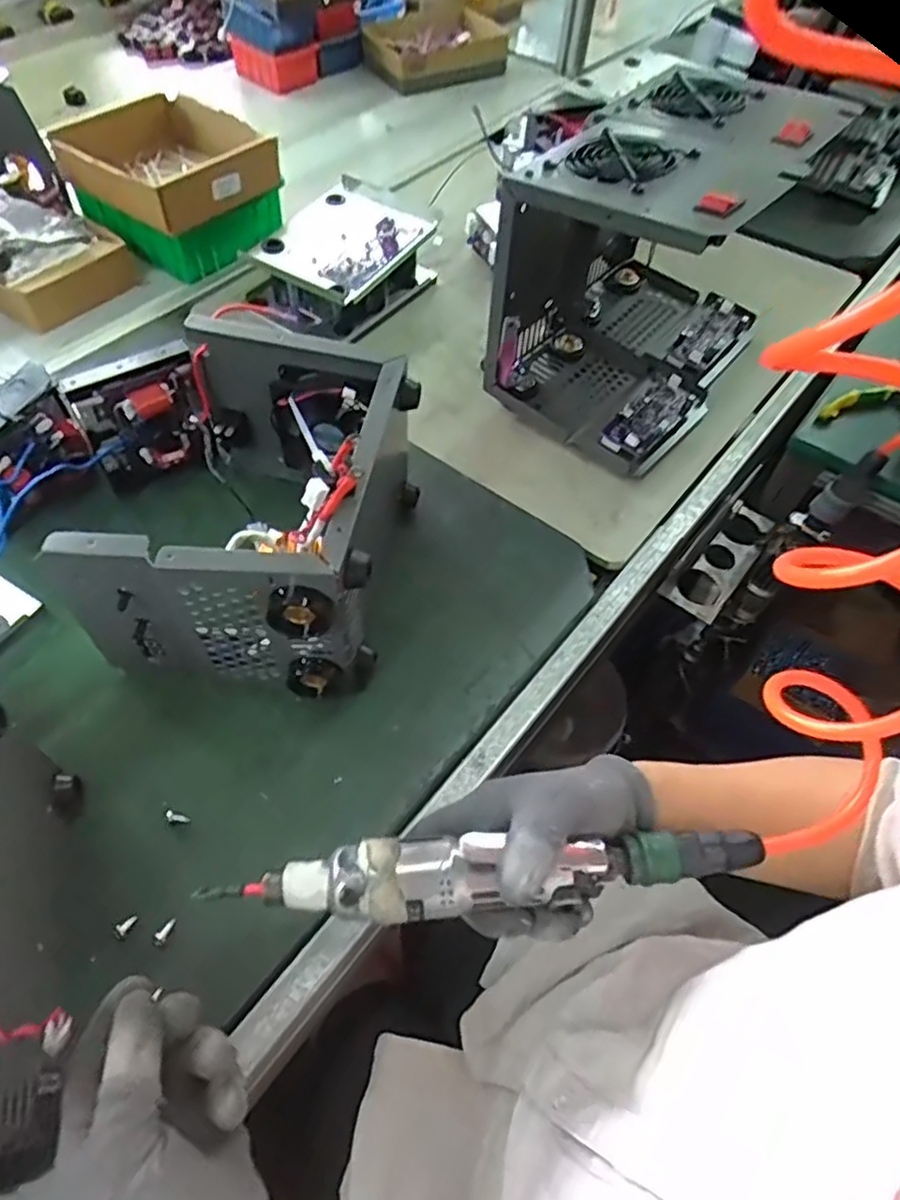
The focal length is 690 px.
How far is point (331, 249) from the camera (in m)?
0.758
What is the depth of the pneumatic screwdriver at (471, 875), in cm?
36.1
